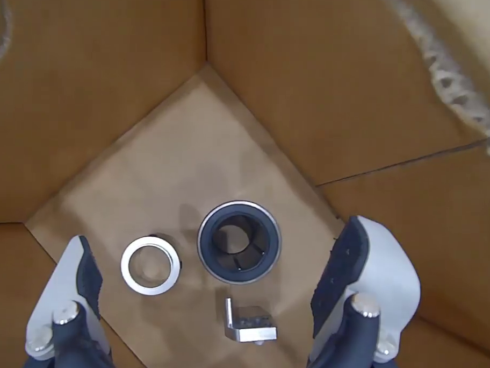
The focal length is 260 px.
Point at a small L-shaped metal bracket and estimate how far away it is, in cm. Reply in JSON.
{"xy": [248, 322], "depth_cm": 21.1}
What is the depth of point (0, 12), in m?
0.086
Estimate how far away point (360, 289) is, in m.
0.075
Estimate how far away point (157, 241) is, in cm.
20.9
